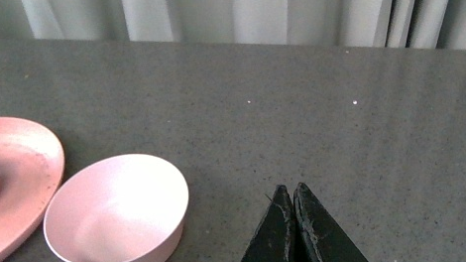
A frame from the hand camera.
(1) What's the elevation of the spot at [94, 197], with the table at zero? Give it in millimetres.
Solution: 17
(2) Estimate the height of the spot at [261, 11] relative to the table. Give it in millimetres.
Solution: 55
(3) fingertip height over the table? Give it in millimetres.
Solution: 232
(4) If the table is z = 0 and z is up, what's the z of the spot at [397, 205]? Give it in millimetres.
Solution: 0
